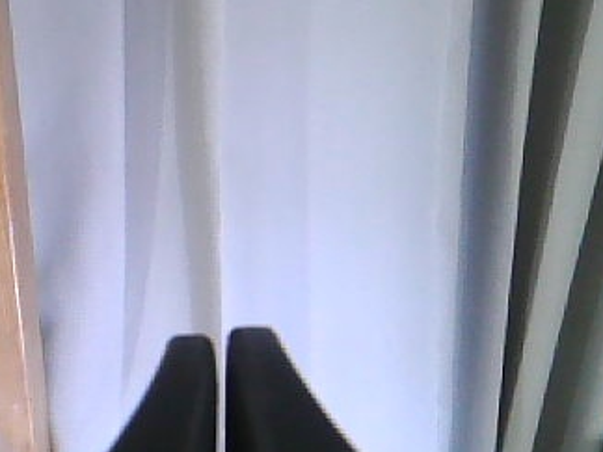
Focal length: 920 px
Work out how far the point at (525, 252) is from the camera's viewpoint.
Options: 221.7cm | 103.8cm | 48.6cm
103.8cm
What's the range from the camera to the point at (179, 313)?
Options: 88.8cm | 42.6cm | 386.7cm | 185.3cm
88.8cm
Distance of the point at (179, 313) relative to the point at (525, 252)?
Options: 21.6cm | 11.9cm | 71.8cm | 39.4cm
39.4cm
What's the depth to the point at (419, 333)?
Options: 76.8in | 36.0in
36.0in
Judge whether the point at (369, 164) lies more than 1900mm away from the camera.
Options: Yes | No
No
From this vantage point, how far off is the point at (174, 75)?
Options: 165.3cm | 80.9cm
80.9cm
